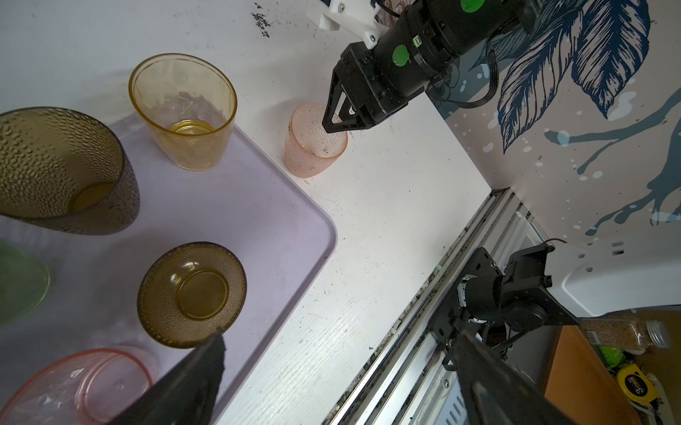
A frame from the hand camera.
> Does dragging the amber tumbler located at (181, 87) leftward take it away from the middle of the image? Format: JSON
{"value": "yes"}
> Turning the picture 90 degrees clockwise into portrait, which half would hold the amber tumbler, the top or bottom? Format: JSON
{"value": "top"}
